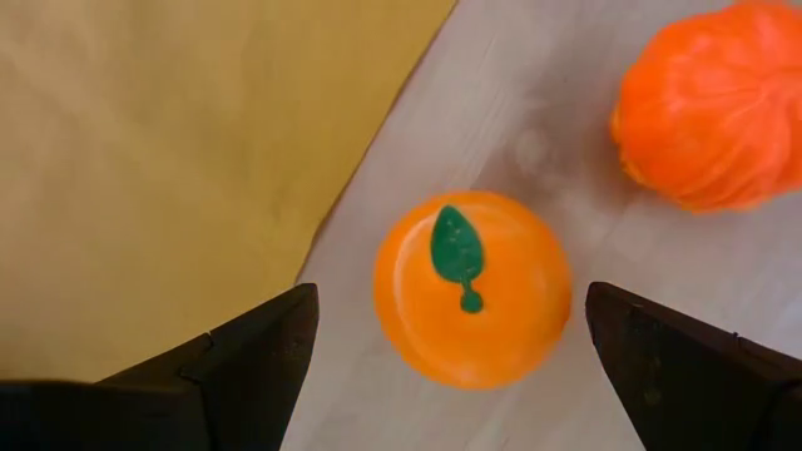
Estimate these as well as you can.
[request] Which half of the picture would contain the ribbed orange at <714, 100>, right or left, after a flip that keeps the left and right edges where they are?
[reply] Right.
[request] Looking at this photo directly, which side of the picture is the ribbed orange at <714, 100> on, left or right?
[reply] Right.
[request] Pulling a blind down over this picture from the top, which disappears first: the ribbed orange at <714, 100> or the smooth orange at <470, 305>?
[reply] The ribbed orange.
